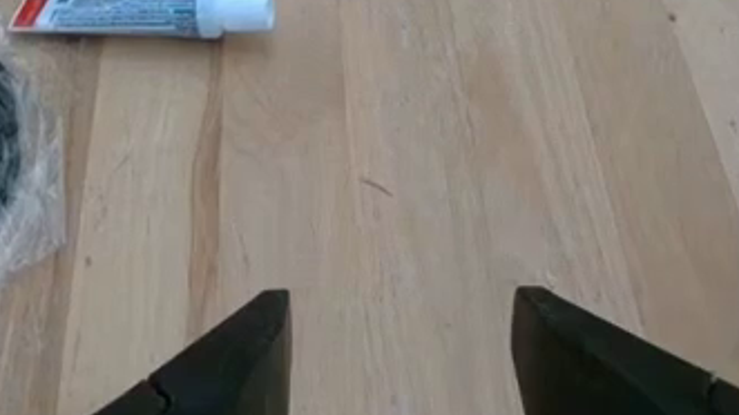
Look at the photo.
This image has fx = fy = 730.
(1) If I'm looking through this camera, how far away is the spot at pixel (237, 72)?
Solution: 11.0 inches
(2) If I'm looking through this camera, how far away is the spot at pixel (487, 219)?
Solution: 10.1 inches
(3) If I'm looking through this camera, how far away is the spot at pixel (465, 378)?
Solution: 9.0 inches
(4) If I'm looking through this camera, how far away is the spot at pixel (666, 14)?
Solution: 12.3 inches
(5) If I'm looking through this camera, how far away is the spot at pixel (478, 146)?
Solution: 10.7 inches
